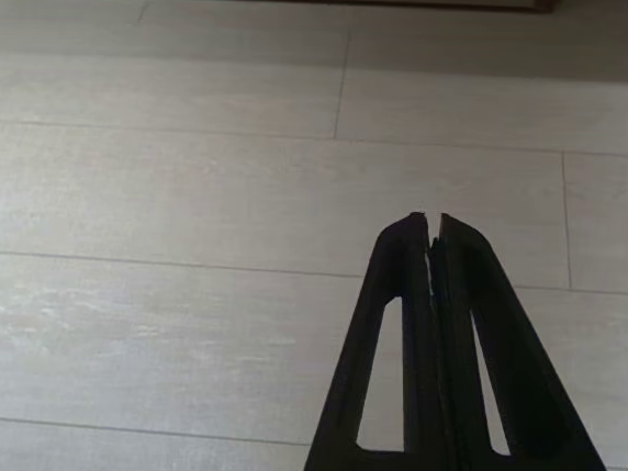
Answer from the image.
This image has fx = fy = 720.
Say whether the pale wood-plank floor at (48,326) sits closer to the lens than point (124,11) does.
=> yes
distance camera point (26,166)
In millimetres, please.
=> 936mm
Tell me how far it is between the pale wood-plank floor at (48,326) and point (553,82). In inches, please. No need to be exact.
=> 27in
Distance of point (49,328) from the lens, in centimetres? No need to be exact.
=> 81cm
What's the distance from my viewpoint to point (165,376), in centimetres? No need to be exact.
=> 77cm
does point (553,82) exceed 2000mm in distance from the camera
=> no
